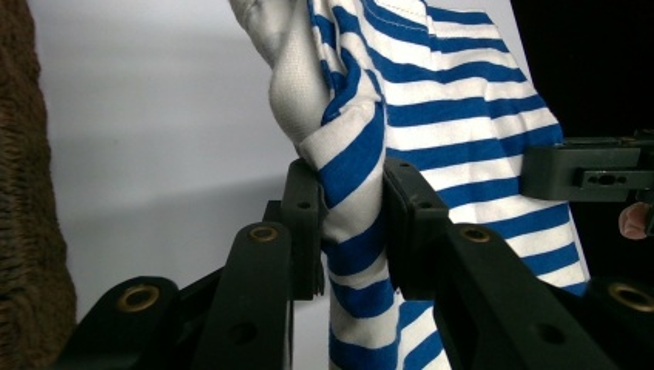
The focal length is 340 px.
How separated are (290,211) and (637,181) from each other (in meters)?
0.144

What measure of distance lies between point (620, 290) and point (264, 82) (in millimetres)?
266

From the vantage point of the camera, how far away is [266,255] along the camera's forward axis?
0.217ft

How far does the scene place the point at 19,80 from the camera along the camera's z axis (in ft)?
0.540

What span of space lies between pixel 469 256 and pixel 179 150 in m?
0.222

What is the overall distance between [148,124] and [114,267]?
97 mm

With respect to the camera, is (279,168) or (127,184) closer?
(127,184)

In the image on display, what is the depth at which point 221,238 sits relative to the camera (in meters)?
0.243

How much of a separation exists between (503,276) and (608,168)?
0.381 ft

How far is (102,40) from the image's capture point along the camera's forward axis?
0.738 ft

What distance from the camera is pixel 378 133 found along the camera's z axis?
91mm

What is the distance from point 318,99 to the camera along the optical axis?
0.088m

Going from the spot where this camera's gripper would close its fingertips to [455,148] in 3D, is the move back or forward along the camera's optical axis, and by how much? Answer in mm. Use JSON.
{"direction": "forward", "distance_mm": 27}

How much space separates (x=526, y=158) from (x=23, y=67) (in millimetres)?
251

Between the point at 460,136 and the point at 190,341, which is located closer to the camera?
the point at 190,341

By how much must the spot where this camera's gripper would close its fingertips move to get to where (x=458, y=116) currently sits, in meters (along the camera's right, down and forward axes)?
(0.045, -0.031, 0.028)

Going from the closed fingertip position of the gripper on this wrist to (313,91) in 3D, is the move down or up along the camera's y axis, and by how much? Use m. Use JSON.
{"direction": "up", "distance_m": 0.027}

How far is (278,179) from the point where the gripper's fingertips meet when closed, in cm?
16.9

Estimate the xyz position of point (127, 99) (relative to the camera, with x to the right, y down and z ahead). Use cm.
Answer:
(-13.6, -5.9, 22.7)

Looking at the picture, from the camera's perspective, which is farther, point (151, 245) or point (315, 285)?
point (151, 245)

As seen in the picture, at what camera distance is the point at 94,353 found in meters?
0.048

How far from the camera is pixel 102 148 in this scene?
0.215m

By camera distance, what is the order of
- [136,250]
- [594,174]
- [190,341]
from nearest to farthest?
[190,341] < [594,174] < [136,250]

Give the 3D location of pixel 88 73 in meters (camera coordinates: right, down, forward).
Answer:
(-0.157, -0.074, 0.218)

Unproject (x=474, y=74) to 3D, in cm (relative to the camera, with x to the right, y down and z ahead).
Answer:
(6.4, -4.8, 14.5)

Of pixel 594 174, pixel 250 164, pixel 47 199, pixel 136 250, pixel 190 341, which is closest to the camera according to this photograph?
pixel 190 341

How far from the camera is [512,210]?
144 mm
